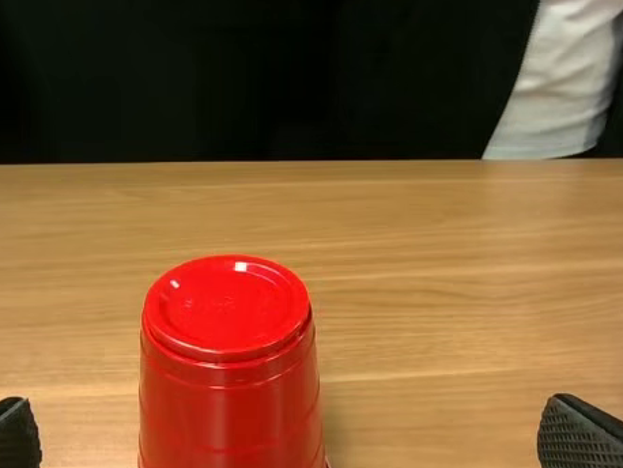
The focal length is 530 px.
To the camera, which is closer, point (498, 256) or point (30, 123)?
point (498, 256)

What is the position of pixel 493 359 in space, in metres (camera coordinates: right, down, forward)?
(0.115, 0.080, 0.343)

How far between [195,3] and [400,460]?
0.460 metres

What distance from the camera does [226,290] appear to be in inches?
8.01

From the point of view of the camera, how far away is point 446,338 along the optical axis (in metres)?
0.359

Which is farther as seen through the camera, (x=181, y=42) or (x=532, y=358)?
(x=181, y=42)

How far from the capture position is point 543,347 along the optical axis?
355 millimetres

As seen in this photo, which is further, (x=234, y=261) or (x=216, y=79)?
(x=216, y=79)

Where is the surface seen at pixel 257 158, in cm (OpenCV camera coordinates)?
(-6.3, -8.7, 61.9)

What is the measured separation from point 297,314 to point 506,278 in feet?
0.935

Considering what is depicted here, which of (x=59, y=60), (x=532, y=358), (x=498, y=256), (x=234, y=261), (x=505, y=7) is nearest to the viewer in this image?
(x=234, y=261)

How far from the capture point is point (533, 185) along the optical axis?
0.593 meters

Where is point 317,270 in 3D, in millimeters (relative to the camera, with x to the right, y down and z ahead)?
(4, 29, 422)

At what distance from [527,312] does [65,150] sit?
492 millimetres

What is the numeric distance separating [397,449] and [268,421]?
119 millimetres

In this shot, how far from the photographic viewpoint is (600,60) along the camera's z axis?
0.633 metres

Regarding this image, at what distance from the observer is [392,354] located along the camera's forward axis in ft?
1.121

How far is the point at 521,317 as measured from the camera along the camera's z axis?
1.260ft

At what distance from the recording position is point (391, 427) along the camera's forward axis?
28.9cm

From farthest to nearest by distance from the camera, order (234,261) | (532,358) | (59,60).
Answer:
(59,60)
(532,358)
(234,261)

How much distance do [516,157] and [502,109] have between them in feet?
0.232

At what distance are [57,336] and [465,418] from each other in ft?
0.837

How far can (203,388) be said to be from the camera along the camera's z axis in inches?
6.85
